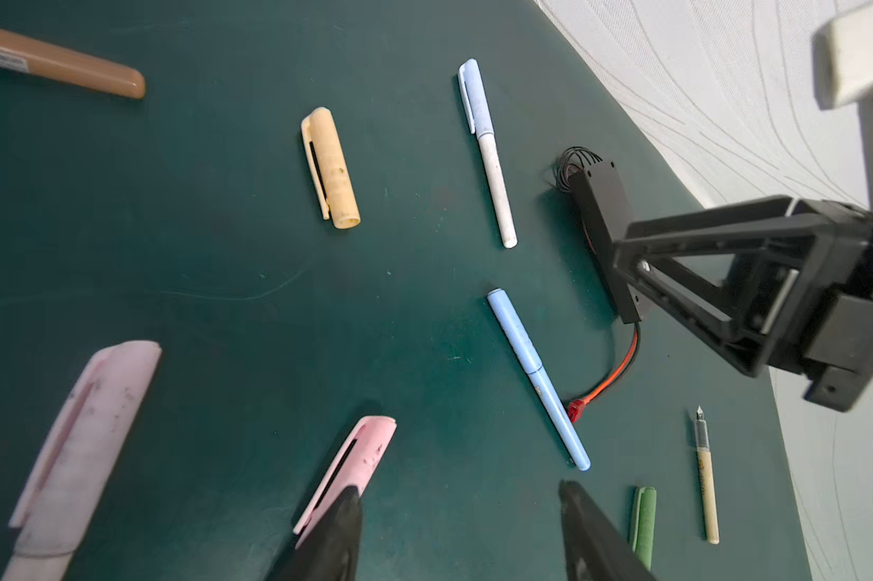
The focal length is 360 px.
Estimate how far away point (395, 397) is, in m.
0.183
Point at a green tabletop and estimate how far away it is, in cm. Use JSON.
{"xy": [205, 263], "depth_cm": 14.5}
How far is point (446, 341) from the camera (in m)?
0.211
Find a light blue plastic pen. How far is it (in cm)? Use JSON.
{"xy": [537, 378], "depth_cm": 24.1}
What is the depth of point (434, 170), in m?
0.237
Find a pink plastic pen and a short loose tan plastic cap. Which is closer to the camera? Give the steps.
Pink plastic pen: at (350, 466), depth ≈ 15.2 cm
Short loose tan plastic cap: at (329, 167), depth ≈ 17.8 cm
Compare the depths: 15.2 < 17.8
Closer to the camera: pink plastic pen
